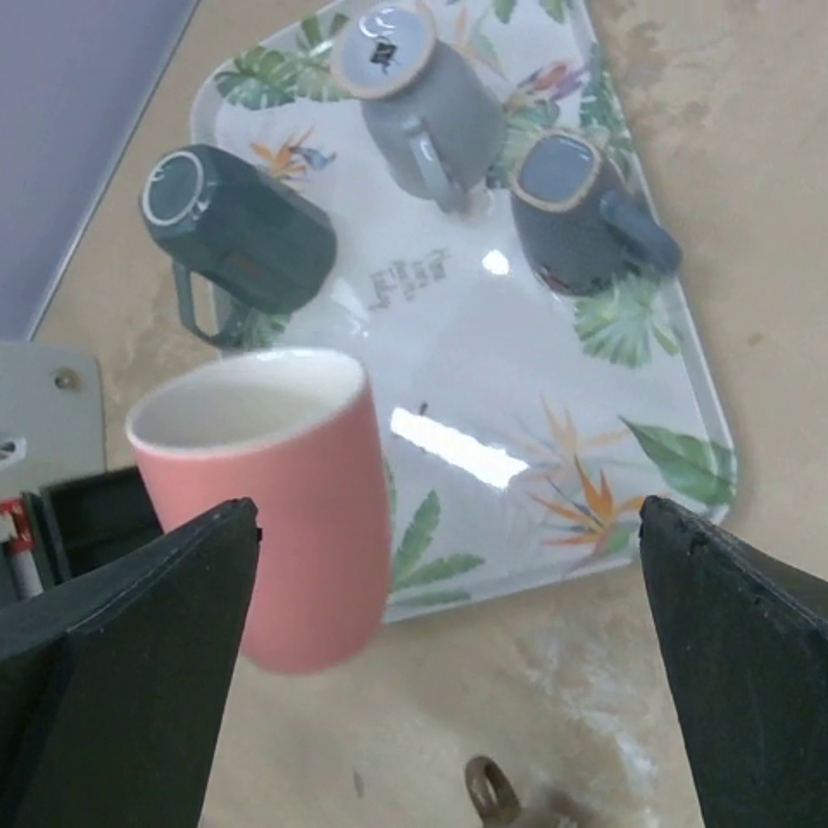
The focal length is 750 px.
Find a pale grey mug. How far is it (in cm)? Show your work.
Position in the image: (428, 104)
Opposite edges: (374, 140), (471, 65)
Size in pixels = √((471 - 374)² + (140 - 65)²) = 123 px
Real size ≈ 7.3 cm
Distance from the camera = focal length × real size / size in pixels = 750 × 7.3 / 123 = 44.5 cm
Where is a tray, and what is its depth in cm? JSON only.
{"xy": [545, 392], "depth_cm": 44.6}
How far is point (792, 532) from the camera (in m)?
0.387
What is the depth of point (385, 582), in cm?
28.0
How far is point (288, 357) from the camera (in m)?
0.281
